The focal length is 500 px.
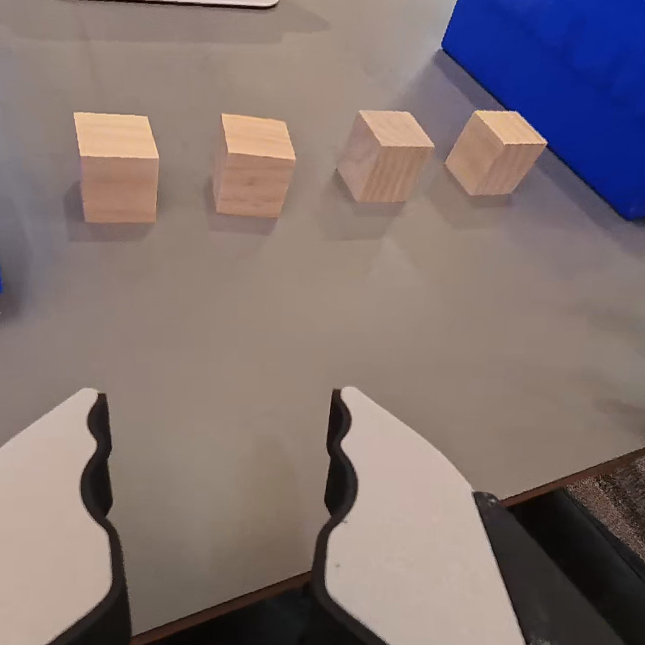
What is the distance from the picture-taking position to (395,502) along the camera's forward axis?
8.7 centimetres

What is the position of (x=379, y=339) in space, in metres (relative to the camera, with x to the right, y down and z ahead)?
(0.028, 0.014, 0.284)

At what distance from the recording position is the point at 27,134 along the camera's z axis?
0.308m

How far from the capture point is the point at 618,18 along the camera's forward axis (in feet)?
1.459

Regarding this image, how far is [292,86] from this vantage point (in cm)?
45.0

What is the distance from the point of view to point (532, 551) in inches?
3.18

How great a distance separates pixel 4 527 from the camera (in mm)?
68

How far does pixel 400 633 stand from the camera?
0.204ft

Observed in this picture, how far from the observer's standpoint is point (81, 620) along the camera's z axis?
0.182 ft

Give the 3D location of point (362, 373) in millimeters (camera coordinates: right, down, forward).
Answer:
(19, 30, 263)

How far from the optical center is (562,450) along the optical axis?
0.890 feet
